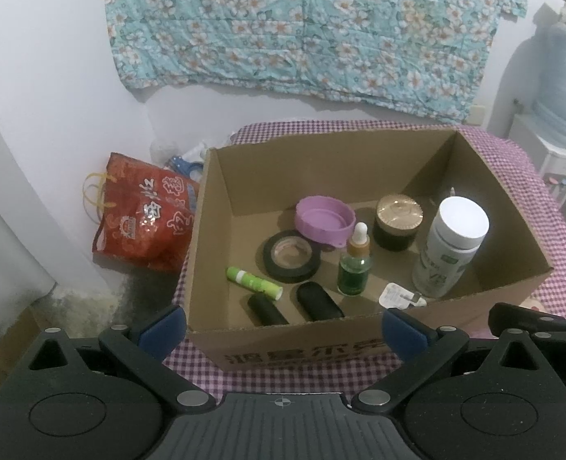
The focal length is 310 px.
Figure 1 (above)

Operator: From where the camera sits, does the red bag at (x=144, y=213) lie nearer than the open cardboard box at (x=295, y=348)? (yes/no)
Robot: No
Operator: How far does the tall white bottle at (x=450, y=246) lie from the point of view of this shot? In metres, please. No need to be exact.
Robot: 0.24
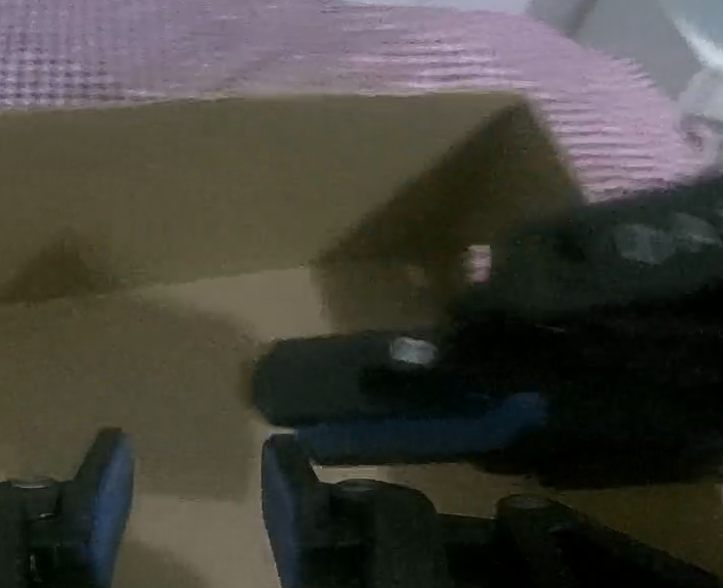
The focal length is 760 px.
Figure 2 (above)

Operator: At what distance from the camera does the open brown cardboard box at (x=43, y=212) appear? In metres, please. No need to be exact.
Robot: 0.26
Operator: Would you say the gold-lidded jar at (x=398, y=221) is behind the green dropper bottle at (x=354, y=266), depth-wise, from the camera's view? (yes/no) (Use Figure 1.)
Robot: Yes
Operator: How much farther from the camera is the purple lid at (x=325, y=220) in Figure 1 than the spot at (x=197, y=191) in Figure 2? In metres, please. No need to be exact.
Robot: 0.09
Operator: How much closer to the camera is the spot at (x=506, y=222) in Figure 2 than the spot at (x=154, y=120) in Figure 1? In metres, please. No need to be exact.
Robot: 0.69
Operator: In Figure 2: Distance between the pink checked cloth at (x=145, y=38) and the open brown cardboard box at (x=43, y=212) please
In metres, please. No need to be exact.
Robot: 0.19
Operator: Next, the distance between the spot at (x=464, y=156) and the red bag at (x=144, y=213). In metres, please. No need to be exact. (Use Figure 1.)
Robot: 0.69
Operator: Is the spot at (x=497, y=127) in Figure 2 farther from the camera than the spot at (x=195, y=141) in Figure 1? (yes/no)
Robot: No
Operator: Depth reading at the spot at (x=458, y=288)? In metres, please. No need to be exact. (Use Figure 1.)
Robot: 0.30
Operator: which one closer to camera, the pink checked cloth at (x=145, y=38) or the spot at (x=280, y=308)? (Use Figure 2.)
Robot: spot at (x=280, y=308)
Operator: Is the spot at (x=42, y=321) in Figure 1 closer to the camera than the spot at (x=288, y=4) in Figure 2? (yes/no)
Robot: No
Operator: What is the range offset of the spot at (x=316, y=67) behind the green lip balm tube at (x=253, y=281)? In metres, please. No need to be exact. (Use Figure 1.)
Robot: 0.51
